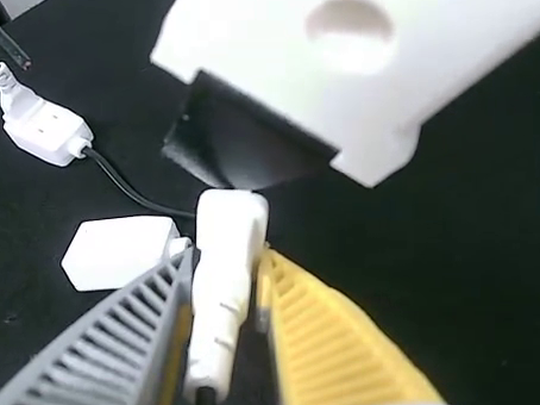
Comparing the point at column 92, row 175 and the white plug seen at column 226, row 232, the smaller distance from the camera belongs to the white plug seen at column 226, row 232.
Comparing the point at column 497, row 279 and the point at column 29, row 404, the smaller distance from the camera belongs to the point at column 29, row 404.
Comparing the point at column 29, row 174 and the point at column 528, row 311, the smaller distance from the camera belongs to the point at column 528, row 311.
Comparing the point at column 431, row 346 and the point at column 5, row 255, the smaller distance from the camera belongs to the point at column 431, row 346.
The straight-line distance between the white plug seen at column 226, row 232 and the point at column 497, row 279 is 7 inches.
From the point at column 528, row 311 to the point at column 29, row 174 it is 12 inches.
